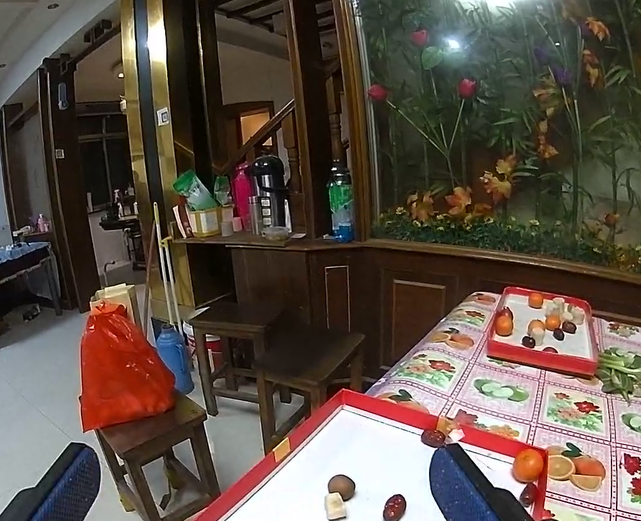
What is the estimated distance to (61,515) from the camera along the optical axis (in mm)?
65

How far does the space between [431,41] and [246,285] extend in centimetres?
139.2

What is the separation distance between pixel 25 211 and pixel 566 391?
513.4 centimetres

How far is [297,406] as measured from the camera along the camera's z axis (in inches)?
66.36

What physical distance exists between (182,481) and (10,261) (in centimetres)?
284.4

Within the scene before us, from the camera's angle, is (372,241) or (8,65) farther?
(8,65)

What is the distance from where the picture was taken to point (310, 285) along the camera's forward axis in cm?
167.7

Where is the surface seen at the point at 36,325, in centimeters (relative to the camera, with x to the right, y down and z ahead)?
(-261.6, 50.8, 295.7)

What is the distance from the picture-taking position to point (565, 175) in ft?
4.239

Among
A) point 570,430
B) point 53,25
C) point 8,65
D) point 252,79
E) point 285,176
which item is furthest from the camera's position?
point 252,79

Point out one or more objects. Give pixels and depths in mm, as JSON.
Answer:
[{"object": "red date", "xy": [395, 507], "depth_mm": 287}, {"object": "orange-red bag", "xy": [122, 372], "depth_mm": 850}]

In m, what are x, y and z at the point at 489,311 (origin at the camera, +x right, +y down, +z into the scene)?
(0.363, 0.096, 0.791)

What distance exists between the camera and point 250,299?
6.110ft

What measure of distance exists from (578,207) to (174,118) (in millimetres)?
1990

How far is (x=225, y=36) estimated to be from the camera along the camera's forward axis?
4.031 meters

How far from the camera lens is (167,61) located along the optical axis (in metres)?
1.908

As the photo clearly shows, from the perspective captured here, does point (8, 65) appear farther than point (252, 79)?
No

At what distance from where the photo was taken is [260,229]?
6.370 feet
